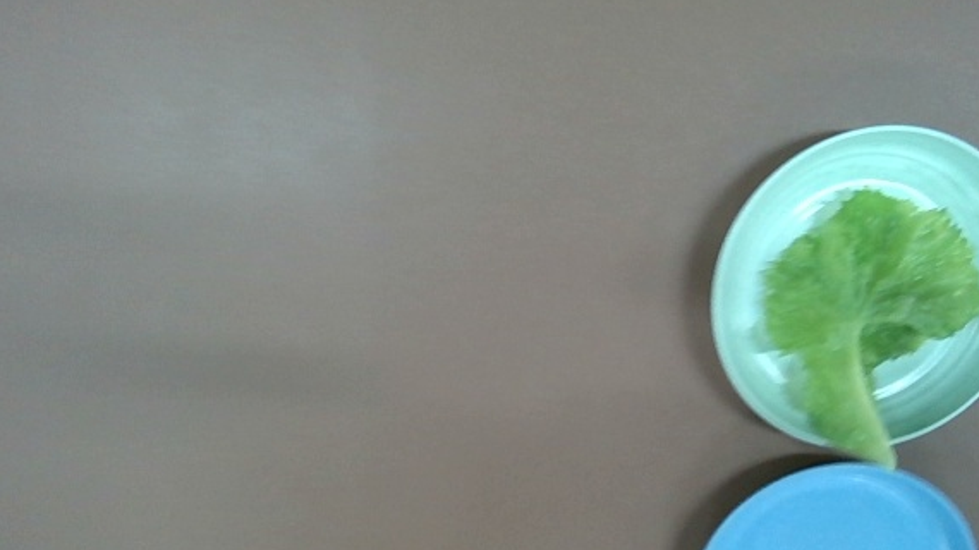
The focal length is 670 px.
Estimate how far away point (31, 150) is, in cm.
40.7
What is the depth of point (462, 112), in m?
0.402
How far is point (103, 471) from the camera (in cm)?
46.2
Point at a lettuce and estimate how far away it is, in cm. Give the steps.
Location: (864, 296)
Edges: (806, 409), (919, 209)
Size in pixels = sqrt((919 - 806)**2 + (409 - 209)**2) = 230 px
Actual size ~ 14.0 cm
Depth = focal length * actual size / size in pixels = 670 * 14.0 / 230 = 40.8 cm
